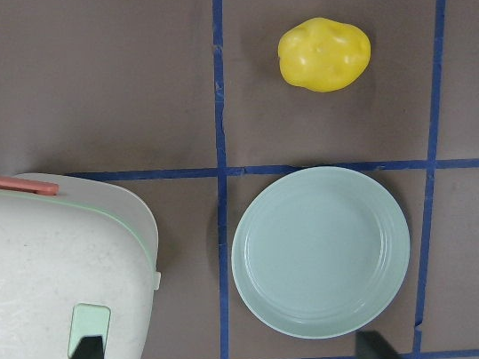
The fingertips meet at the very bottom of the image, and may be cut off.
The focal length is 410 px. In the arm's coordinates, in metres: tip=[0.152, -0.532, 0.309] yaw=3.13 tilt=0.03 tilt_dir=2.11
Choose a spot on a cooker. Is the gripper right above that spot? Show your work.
Cooker: pixel (26, 281)
Where the gripper would land: (203, 211)
Gap right in the picture ≈ -0.129 m
Gap up in the picture ≈ -0.015 m
Picture right, in the arm's axes = (cos(yaw), sin(yaw)) = (cos(3.13), sin(3.13)) = (-1.000, 0.012)
Picture up, in the arm's axes = (-sin(yaw), cos(yaw)) = (-0.012, -1.000)
Move = gap right × picture right + gap up × picture up = -0.129 × (-1.000, 0.012) + (-0.015) × (-0.012, -1.000) = (0.129, 0.013) m
New position = tip + move = (0.152, -0.532) + (0.129, 0.013) = (0.281, -0.519) m
Length of the move = √(0.129² + 0.013²) = 0.130 m
Lined up (within 0.02 m)? 0.130 ≥ 0.02, so no
